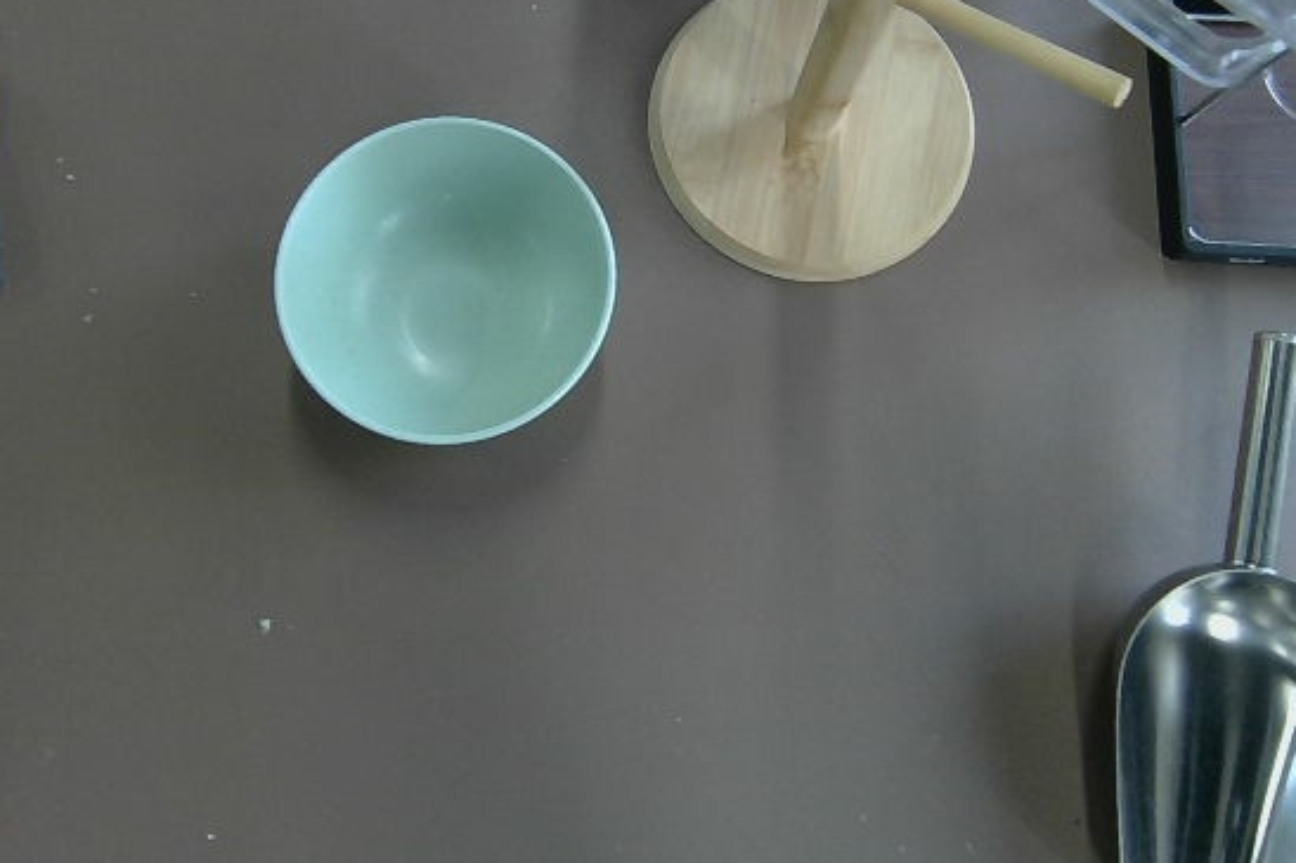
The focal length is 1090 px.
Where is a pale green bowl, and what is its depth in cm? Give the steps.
Pixel: (443, 284)
Edge pixels: (326, 399), (563, 162)
Apparent span = √((563 - 326)² + (399 - 162)²) = 335 px
Real span ≈ 13.3 cm
Depth = focal length · real span / apparent span = 1090 · 13.3 / 335 = 43.3 cm
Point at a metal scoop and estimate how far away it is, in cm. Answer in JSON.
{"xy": [1242, 672], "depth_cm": 43.3}
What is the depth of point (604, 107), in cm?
51.4
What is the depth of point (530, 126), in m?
0.511
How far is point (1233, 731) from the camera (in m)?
0.428
